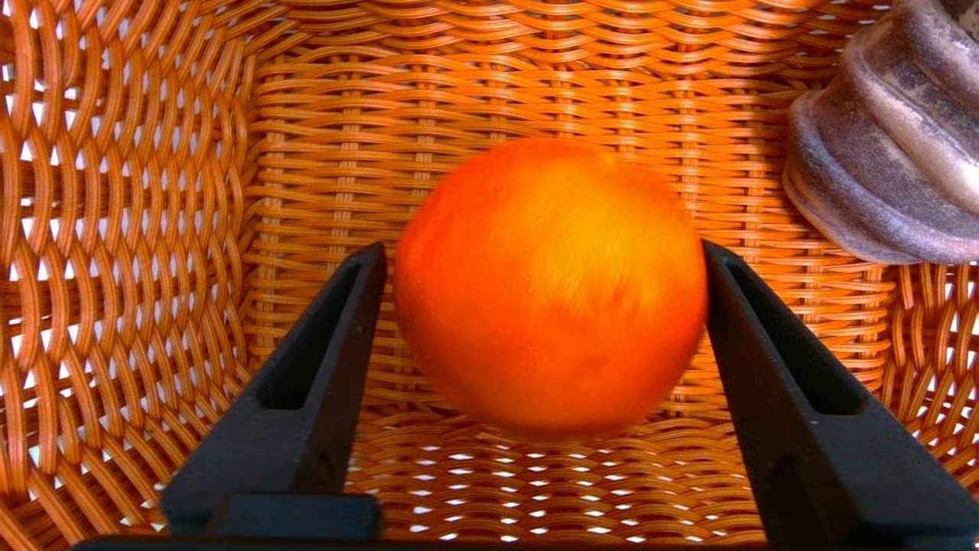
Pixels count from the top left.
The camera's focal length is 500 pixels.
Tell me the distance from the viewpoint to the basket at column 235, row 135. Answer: 15.7 centimetres
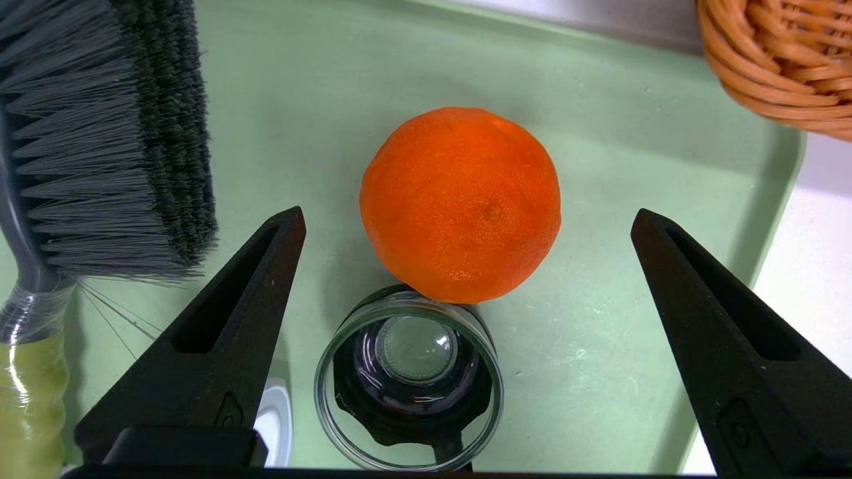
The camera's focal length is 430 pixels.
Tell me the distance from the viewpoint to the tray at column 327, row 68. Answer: 19.5 centimetres
